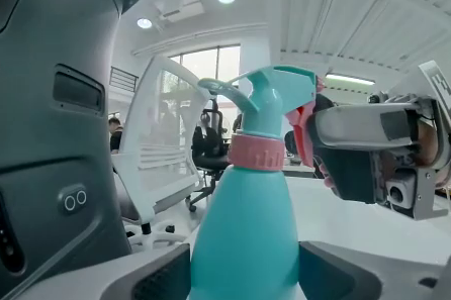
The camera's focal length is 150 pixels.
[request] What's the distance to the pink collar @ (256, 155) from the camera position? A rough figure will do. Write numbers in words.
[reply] Seven centimetres.
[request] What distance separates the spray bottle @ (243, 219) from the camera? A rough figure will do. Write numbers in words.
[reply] Six centimetres.
